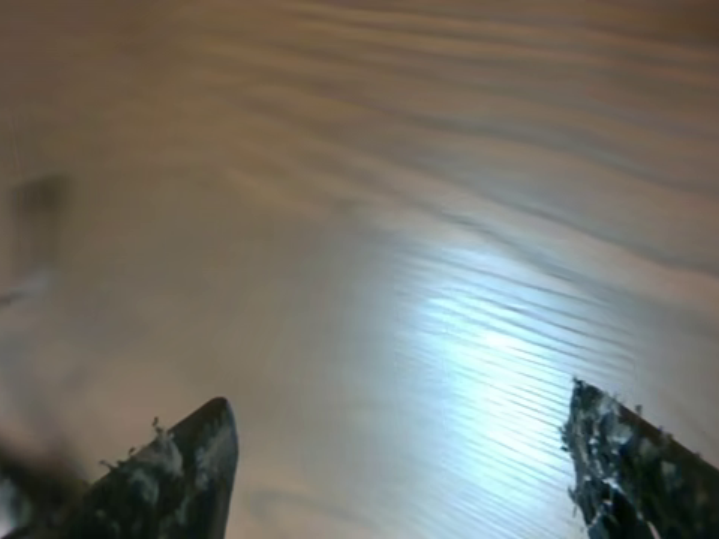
[request] how far away is the point at (339, 452) from the camera in this shot
Use m.
[reply] about 0.282 metres
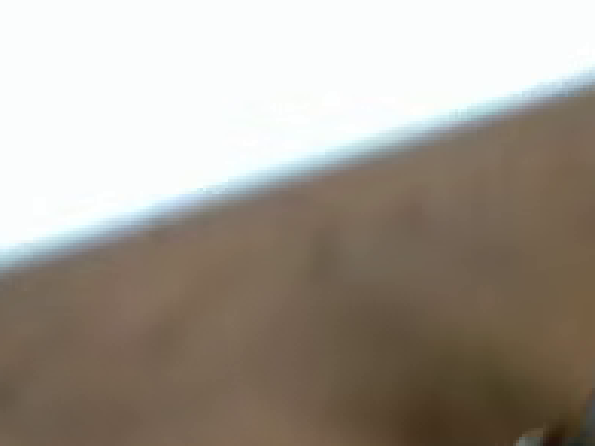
[request] how far away is the point at (31, 429) from the camera in this shot
Use m.
[reply] about 0.620 metres
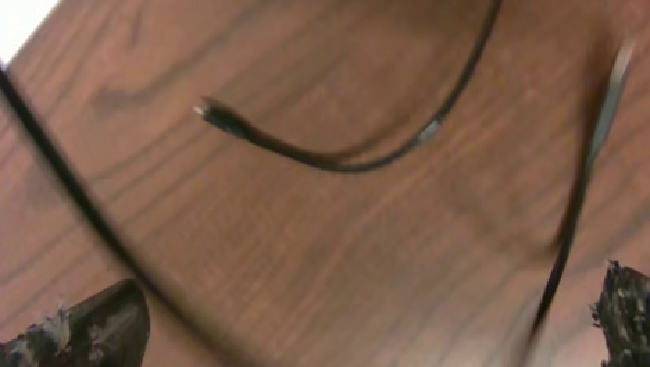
[request] how far away is the point at (163, 282) from the camera in this shot
Use m.
[reply] about 0.283 metres
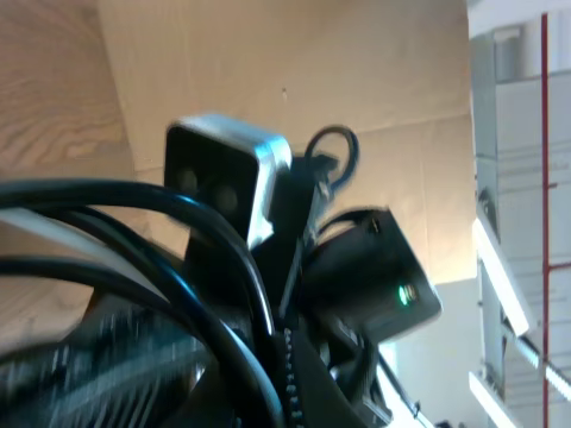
[request] how far away is the point at (563, 83) from the camera in this shot
Use m.
[reply] about 2.961 metres
